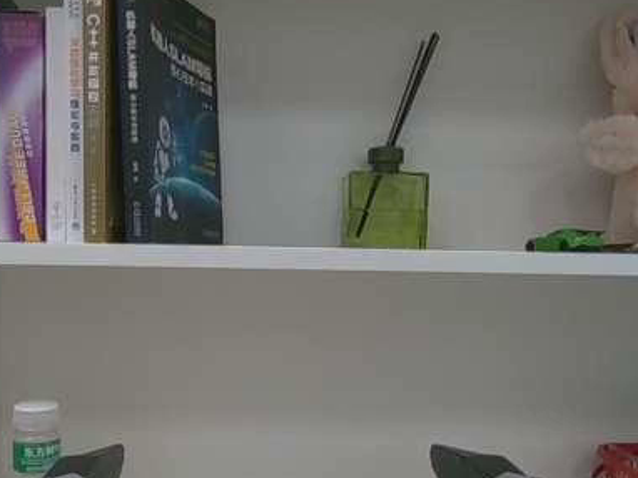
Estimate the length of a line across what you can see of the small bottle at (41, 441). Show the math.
True size ≈ 4.0 cm
Edges: (12, 441), (59, 441)
Apparent size = 59 − 12 = 47 px
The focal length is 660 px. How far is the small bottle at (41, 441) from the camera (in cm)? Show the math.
Depth = focal length × true size ÷ apparent size = 660 × 4.0 ÷ 47 = 56.2 cm
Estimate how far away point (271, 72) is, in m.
0.75
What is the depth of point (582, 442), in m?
0.81
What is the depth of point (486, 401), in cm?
79.6
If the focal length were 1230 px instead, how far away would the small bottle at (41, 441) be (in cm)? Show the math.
Depth = focal length × true size ÷ apparent size = 1230 × 4.0 ÷ 47 = 104.7 cm
